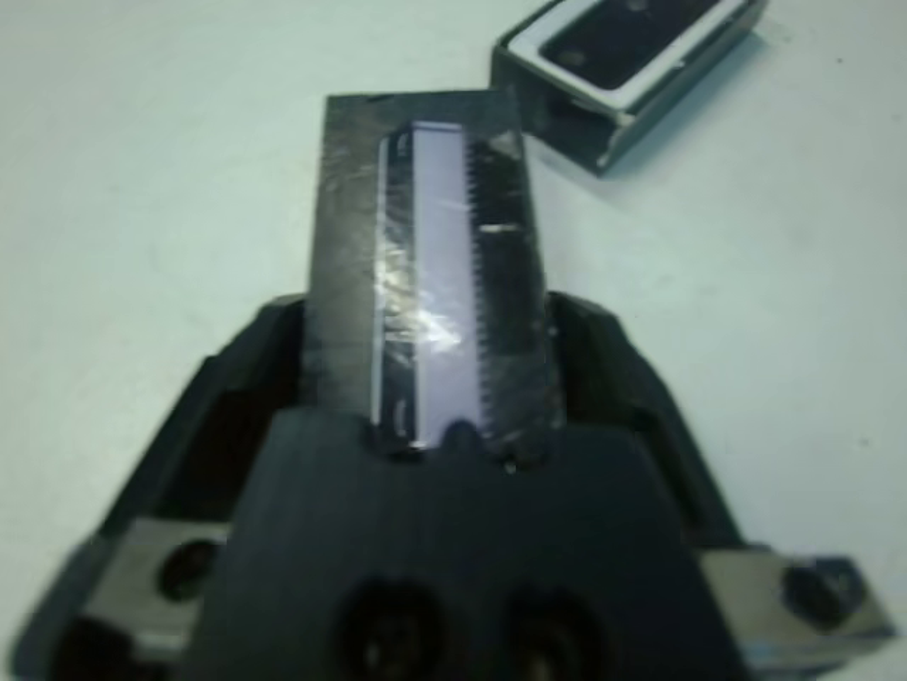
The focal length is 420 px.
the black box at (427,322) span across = 5.1 centimetres.
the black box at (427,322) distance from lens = 8.8 centimetres.
